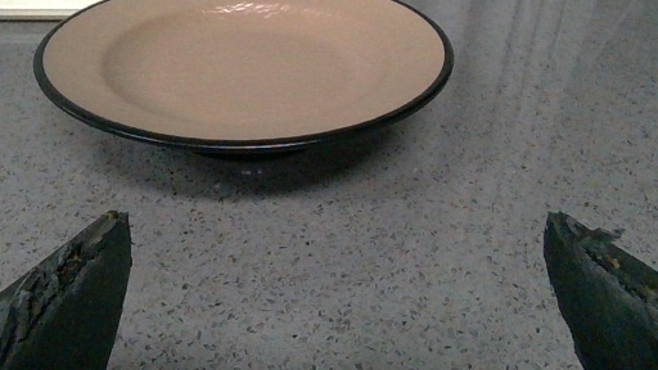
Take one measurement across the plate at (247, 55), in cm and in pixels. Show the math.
True size ≈ 20.7 cm
Edge pixels: (34, 66), (453, 66)
Size in the image = 453 − 34 = 419 px
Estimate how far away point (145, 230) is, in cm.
22.0
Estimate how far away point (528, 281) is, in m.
0.20
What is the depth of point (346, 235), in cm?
21.9
